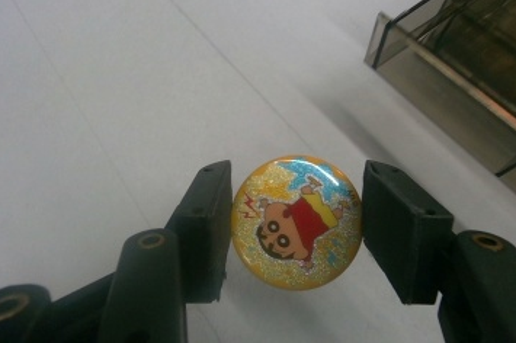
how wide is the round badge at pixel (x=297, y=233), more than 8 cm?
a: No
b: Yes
a: No
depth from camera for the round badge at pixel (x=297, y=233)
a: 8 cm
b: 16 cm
a: 8 cm
